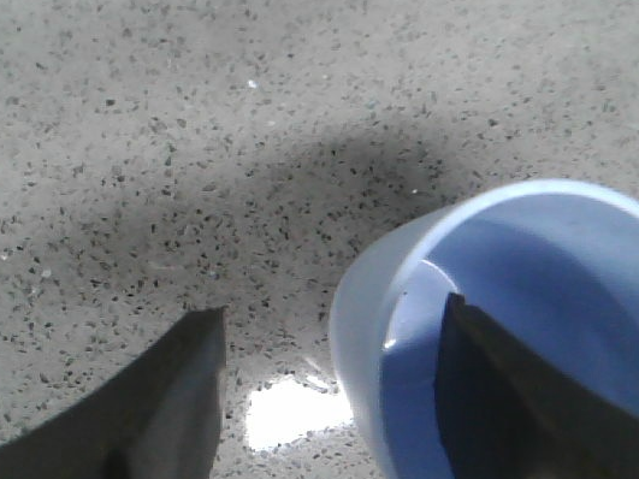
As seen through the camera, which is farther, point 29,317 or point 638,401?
point 29,317

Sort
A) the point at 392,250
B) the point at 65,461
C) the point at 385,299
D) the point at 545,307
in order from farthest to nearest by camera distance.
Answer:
the point at 545,307 > the point at 392,250 > the point at 385,299 > the point at 65,461

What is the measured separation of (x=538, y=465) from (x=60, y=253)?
0.554ft

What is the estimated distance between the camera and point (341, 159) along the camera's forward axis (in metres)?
0.216

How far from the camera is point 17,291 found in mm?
198

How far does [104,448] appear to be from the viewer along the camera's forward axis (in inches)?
2.86

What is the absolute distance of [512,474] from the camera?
0.285 feet

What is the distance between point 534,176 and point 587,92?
0.042 metres

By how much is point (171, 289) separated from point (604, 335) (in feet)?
0.443

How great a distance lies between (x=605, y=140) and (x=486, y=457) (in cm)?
18.0

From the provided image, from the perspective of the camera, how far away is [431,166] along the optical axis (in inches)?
8.72

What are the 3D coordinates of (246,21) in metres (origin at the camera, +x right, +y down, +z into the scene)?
(-0.027, -0.080, 0.213)

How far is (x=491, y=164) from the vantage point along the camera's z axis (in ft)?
0.739

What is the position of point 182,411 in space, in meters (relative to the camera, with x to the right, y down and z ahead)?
(-0.021, 0.026, 0.092)

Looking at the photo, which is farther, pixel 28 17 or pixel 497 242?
pixel 28 17

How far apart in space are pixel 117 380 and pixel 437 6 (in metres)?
0.190

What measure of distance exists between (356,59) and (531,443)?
168 mm

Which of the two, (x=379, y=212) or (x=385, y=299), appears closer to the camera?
(x=385, y=299)

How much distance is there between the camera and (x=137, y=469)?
78 mm

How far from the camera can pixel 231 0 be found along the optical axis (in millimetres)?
212

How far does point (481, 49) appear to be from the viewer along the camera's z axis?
0.227m

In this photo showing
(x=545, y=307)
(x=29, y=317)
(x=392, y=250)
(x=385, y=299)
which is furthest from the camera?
(x=29, y=317)

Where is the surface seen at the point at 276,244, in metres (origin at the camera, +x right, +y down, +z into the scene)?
(-0.015, 0.002, 0.212)
